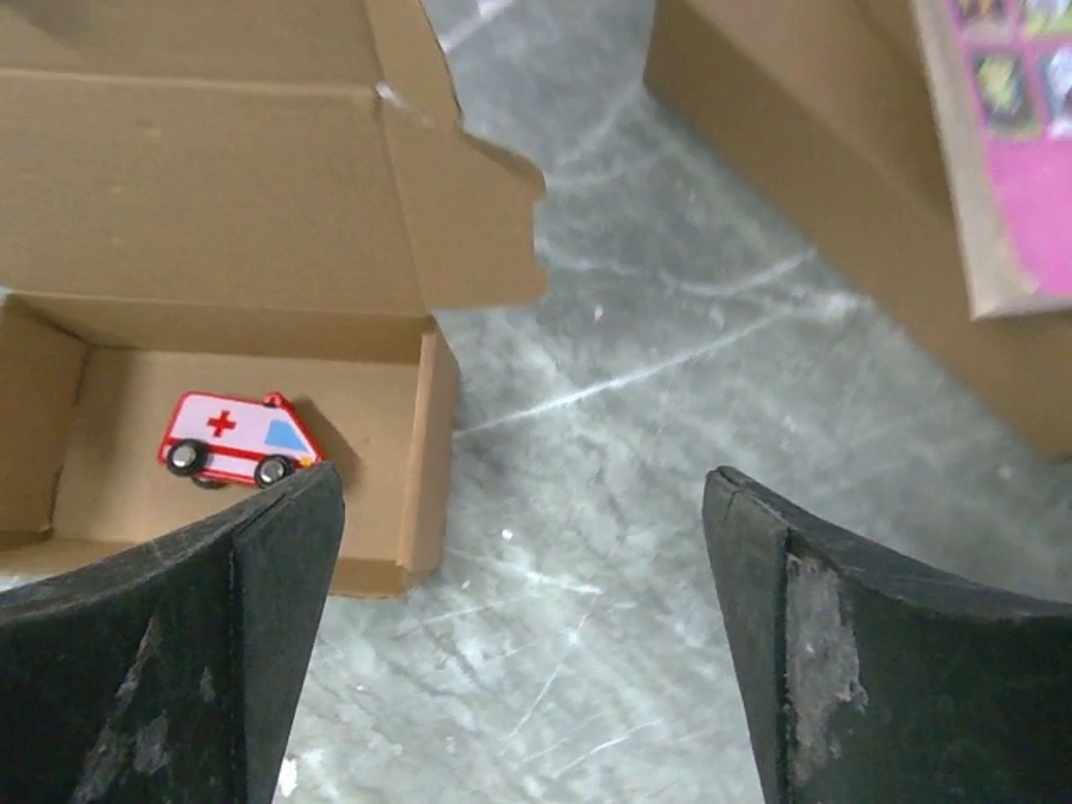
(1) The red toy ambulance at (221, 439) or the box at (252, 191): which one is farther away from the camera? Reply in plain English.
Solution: Of the red toy ambulance at (221, 439) and the box at (252, 191), the camera is farther from the red toy ambulance.
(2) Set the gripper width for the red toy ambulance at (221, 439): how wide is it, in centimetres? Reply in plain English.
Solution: From the image, the width of the red toy ambulance at (221, 439) is estimated at 3.6cm.
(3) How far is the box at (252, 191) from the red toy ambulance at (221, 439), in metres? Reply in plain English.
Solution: Taking depth into account, the box at (252, 191) and the red toy ambulance at (221, 439) are 0.118m apart.
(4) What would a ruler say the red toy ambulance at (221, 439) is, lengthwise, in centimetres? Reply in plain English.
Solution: At full length, the red toy ambulance at (221, 439) measures close to 6.3cm.
